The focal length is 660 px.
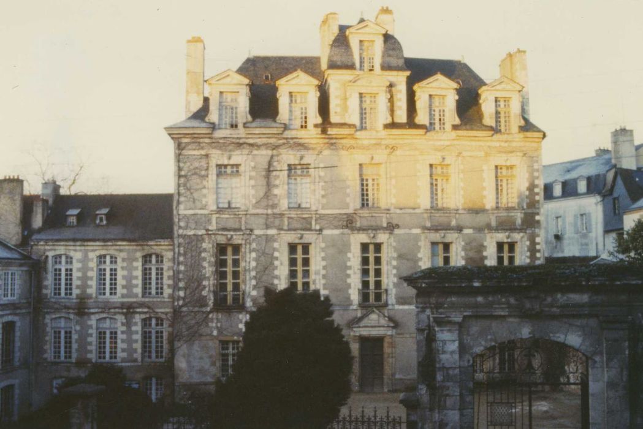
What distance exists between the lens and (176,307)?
85.3 ft

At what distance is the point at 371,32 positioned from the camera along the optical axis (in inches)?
1087

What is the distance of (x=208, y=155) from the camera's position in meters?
26.5

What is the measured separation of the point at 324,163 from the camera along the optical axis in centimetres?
2680

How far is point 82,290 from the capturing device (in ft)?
92.8

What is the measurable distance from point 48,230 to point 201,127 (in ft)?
29.1

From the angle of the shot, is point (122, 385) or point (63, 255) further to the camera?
point (63, 255)

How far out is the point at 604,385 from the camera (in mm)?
12086

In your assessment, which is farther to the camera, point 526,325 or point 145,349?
point 145,349

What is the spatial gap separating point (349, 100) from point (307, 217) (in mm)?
5081

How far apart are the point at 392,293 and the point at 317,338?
13005mm

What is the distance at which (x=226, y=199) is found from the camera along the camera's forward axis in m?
26.7

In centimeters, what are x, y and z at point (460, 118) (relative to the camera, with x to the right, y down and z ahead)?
(584, -404, 2789)

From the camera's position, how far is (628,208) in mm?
39750

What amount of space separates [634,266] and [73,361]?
2350 centimetres

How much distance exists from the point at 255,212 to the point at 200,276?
10.9 ft

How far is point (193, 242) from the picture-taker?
26297 mm

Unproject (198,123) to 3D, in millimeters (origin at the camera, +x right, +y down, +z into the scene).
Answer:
(-4918, -3652, 26547)

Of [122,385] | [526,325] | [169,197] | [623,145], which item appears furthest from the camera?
[623,145]

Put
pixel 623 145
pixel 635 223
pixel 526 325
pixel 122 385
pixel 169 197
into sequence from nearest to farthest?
pixel 526 325 → pixel 122 385 → pixel 635 223 → pixel 169 197 → pixel 623 145

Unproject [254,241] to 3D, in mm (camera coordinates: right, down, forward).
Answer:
(-2666, 1089, 26406)

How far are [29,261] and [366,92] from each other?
52.2ft
